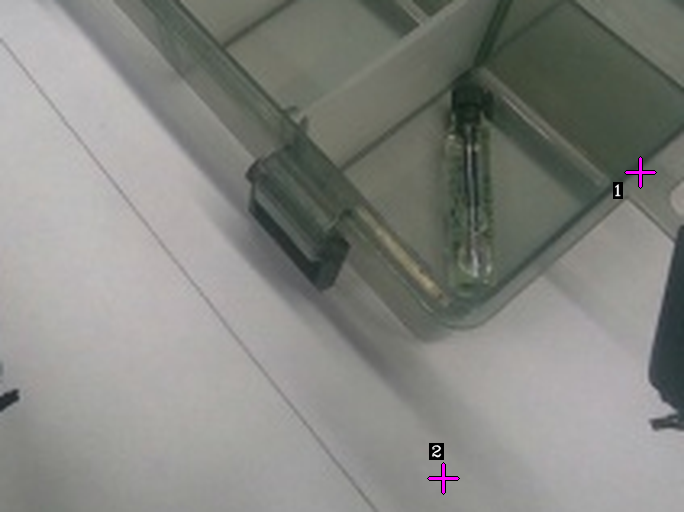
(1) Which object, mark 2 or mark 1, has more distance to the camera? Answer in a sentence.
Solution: Of mark 2 and mark 1, the one with the larger depth is mark 2.
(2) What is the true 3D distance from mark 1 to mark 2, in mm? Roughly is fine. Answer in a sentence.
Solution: In the real scene, mark 1 and mark 2 are separated by 75 mm, point to point.
